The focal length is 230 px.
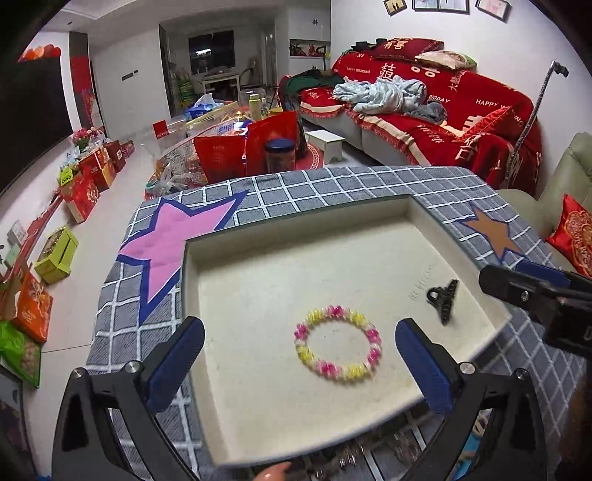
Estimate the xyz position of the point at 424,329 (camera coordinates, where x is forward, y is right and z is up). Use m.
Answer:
(0.181, 0.117, -0.071)

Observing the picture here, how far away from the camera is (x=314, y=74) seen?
7.157ft

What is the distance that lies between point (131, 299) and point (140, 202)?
5.294 feet

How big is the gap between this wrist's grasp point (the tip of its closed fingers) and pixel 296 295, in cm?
8.3

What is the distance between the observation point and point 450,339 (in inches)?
6.75

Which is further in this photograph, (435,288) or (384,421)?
(435,288)

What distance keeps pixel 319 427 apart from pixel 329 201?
0.287 m

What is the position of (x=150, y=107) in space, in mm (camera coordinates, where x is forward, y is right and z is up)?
(2955, -2781, 2749)

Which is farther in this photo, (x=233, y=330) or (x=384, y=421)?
(x=233, y=330)

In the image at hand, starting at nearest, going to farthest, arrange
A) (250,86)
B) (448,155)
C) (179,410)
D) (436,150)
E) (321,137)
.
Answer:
(179,410) → (448,155) → (436,150) → (321,137) → (250,86)

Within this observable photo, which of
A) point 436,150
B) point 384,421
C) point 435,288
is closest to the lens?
point 384,421

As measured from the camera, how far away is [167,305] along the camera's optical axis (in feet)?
0.673

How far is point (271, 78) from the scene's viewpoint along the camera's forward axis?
4.207 metres

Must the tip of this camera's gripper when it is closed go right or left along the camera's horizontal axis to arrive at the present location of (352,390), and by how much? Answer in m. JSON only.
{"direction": "right", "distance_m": 0.042}

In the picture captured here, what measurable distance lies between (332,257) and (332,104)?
179.2cm

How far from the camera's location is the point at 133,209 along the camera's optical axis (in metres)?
1.336

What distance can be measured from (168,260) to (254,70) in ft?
19.701

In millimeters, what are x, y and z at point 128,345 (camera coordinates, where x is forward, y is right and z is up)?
(169, -171, -92)

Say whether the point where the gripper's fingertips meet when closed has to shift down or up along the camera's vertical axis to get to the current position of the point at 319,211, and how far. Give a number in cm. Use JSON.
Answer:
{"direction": "up", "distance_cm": 8.2}

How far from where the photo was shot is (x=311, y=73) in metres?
2.182

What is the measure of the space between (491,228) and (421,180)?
0.166 m

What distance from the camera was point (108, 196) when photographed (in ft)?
4.992

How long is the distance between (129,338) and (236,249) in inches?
6.06

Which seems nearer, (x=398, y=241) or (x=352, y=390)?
(x=352, y=390)

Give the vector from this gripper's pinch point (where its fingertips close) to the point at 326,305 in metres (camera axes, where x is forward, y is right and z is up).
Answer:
(0.074, 0.026, -0.013)

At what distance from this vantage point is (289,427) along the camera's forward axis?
0.132 meters

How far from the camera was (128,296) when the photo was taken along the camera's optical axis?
0.208 m
